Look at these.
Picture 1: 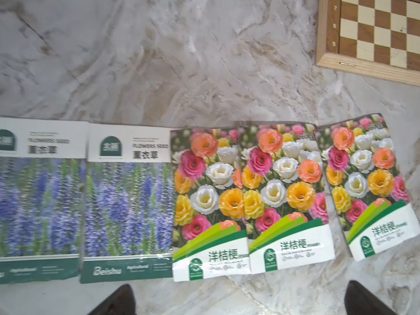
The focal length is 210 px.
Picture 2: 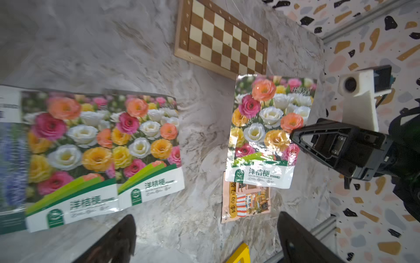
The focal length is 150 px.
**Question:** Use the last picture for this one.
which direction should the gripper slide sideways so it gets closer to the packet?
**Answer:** Right

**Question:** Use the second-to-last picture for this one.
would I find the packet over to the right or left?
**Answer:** Left

